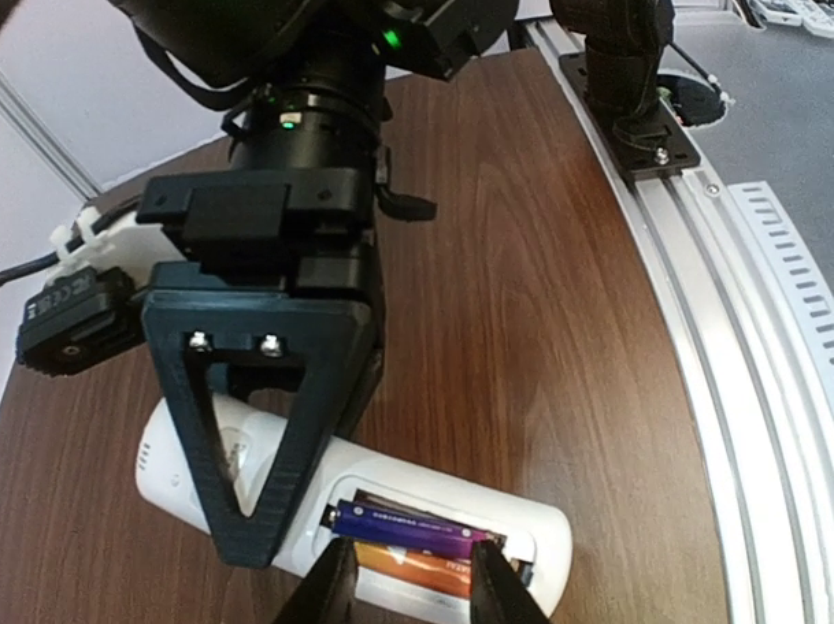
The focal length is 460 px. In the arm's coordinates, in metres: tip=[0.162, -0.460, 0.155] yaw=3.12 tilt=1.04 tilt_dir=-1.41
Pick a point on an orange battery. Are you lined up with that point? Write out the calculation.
Orange battery: at (432, 571)
Going straight down, the gripper lands at: (442, 566)
Offset right in the picture ≈ -0.003 m
Offset up in the picture ≈ -0.002 m
Picture right, in the arm's axes = (cos(yaw), sin(yaw)) = (cos(3.12), sin(3.12)) = (-1.000, 0.022)
Picture up, in the arm's axes = (-sin(yaw), cos(yaw)) = (-0.022, -1.000)
Move = offset right × picture right + offset up × picture up = -0.003 × (-1.000, 0.022) + (-0.002) × (-0.022, -1.000) = (0.003, 0.002) m
Target = tip + move = (0.162, -0.460) + (0.003, 0.002) = (0.165, -0.458) m
Distance to move = √(0.003² + 0.002²) = 0.004 m
Lined up (within 0.02 m)? 0.004 < 0.02, so yes
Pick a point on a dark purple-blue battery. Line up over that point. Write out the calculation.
Dark purple-blue battery: at (417, 531)
Going straight down, the gripper lands at: (442, 566)
Offset right in the picture ≈ -0.005 m
Offset up in the picture ≈ 0.009 m
Picture right, in the arm's axes = (cos(yaw), sin(yaw)) = (cos(3.12), sin(3.12)) = (-1.000, 0.022)
Picture up, in the arm's axes = (-sin(yaw), cos(yaw)) = (-0.022, -1.000)
Move = offset right × picture right + offset up × picture up = -0.005 × (-1.000, 0.022) + 0.009 × (-0.022, -1.000) = (0.005, -0.009) m
Target = tip + move = (0.162, -0.460) + (0.005, -0.009) = (0.167, -0.469) m
Distance to move = √(0.005² + (-0.009)²) = 0.010 m
Lined up before the move (within 0.02 m)? 0.010 < 0.02, so yes
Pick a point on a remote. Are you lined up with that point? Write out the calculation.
Remote: at (538, 528)
Going straight down, the gripper lands at: (442, 566)
Offset right in the picture ≈ 0.027 m
Offset up in the picture ≈ 0.010 m
Picture right, in the arm's axes = (cos(yaw), sin(yaw)) = (cos(3.12), sin(3.12)) = (-1.000, 0.022)
Picture up, in the arm's axes = (-sin(yaw), cos(yaw)) = (-0.022, -1.000)
Move = offset right × picture right + offset up × picture up = 0.027 × (-1.000, 0.022) + 0.010 × (-0.022, -1.000) = (-0.027, -0.009) m
Target = tip + move = (0.162, -0.460) + (-0.027, -0.009) = (0.135, -0.469) m
Distance to move = √((-0.027)² + (-0.009)²) = 0.028 m
Lined up (within 0.02 m)? 0.028 ≥ 0.02, so no
